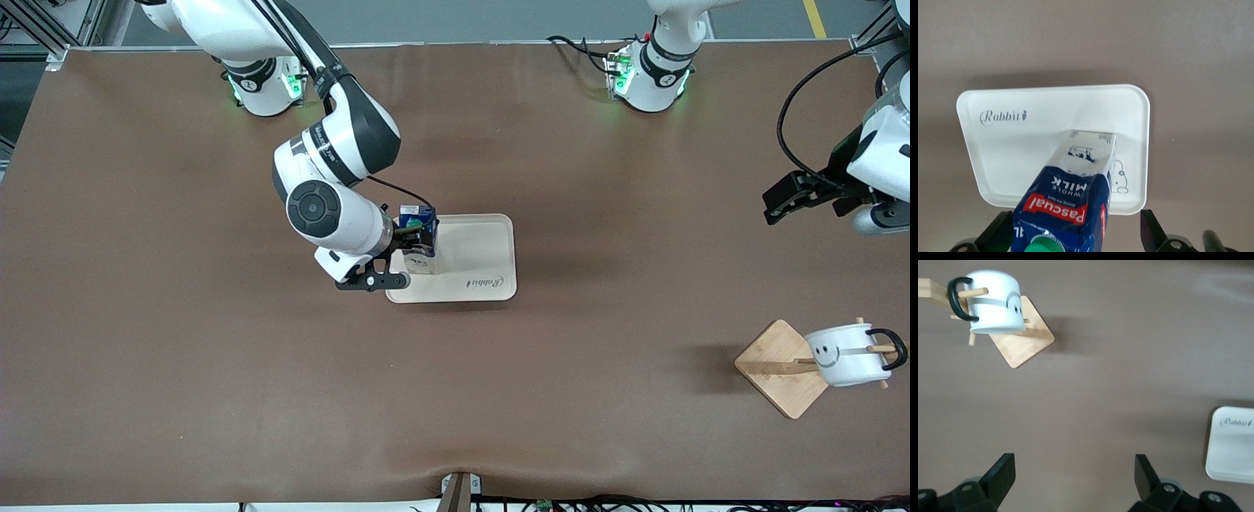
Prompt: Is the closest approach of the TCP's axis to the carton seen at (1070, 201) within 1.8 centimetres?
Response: Yes

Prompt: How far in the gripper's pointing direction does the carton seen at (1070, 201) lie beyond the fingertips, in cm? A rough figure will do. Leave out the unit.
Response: 3

